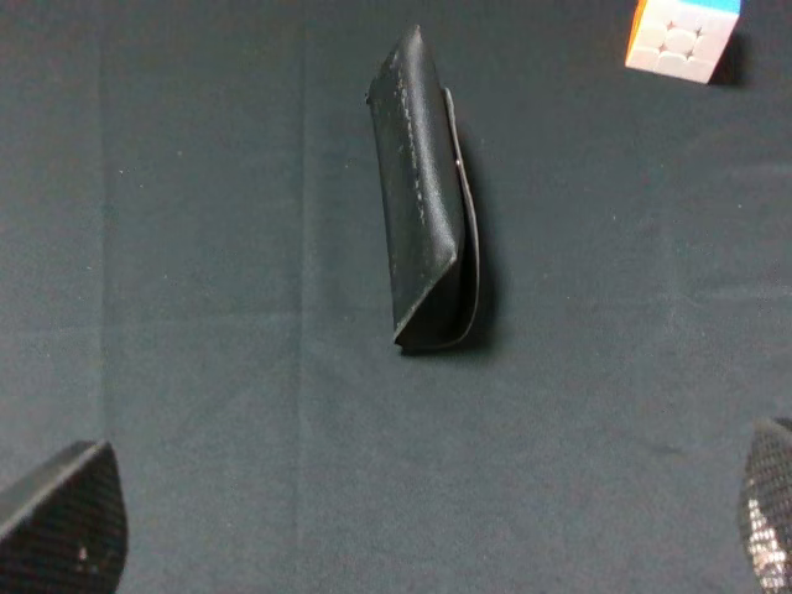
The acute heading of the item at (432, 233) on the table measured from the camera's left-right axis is 84°.
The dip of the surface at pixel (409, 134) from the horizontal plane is 68°.
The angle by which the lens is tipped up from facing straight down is 32°.
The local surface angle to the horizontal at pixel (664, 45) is 89°.
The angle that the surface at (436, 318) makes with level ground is 85°.
